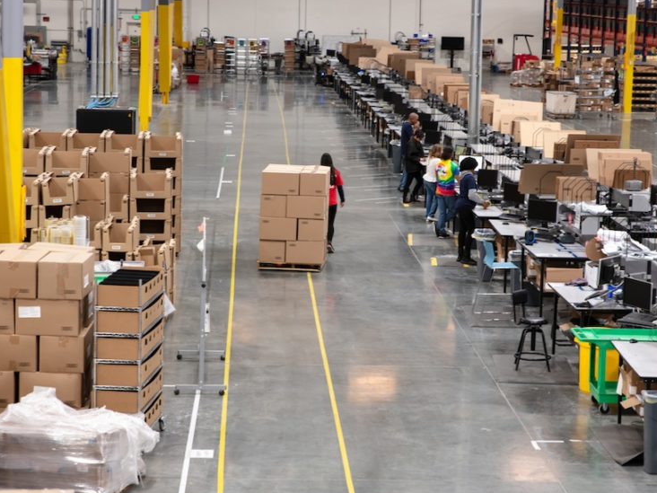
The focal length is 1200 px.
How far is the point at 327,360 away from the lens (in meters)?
12.3

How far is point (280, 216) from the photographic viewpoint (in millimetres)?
15767

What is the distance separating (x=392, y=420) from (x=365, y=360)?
68.5 inches

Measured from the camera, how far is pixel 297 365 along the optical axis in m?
12.1

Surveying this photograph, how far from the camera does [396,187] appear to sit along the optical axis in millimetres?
22814

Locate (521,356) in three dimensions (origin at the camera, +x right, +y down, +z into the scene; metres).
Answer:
(1.98, 1.14, 12.41)

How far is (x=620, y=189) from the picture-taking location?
16623 mm

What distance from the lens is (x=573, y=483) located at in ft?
30.6

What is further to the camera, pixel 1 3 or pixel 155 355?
pixel 1 3

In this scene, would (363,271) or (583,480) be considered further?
(363,271)

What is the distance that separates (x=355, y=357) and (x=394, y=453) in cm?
260

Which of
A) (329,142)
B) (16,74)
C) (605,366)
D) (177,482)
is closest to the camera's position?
(177,482)

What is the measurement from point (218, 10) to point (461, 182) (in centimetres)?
3533

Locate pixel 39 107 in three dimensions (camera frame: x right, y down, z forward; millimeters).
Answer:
(-7898, -3797, 32874)

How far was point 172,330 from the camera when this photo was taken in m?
13.1

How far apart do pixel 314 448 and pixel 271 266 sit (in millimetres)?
6339

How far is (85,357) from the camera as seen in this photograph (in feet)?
31.7

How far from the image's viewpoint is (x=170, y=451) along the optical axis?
32.1ft

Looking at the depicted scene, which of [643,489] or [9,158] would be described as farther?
[9,158]

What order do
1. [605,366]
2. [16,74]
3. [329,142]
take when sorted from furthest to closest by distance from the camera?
[329,142], [16,74], [605,366]

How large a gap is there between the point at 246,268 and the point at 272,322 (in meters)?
2.65

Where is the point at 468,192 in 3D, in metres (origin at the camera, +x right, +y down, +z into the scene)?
(1.91, -0.73, 16.32)

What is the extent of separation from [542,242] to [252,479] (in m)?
6.39
